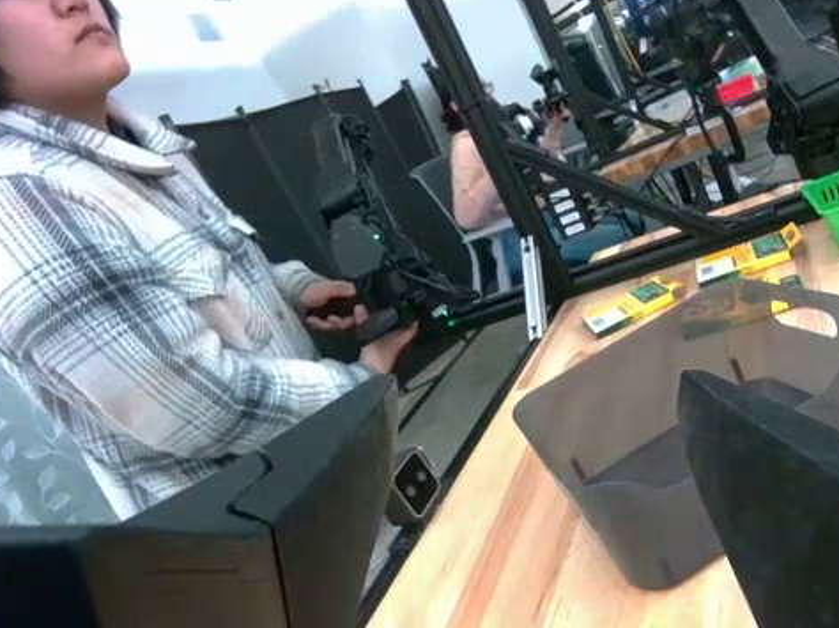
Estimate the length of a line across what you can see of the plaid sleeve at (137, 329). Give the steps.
Actual span ≈ 13.5 cm
Opposite edges: (88, 410), (164, 286)
Apparent span = √((164 - 88)² + (410 - 286)²) = 145 px
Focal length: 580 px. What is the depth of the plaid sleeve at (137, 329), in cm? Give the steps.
Depth = focal length · actual span / apparent span = 580 · 13.5 / 145 = 54.0 cm
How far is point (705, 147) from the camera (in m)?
1.40
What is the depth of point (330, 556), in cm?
6.9
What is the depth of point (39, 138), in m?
0.63
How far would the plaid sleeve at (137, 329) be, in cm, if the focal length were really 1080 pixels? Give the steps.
Depth = focal length · actual span / apparent span = 1080 · 13.5 / 145 = 100.6 cm
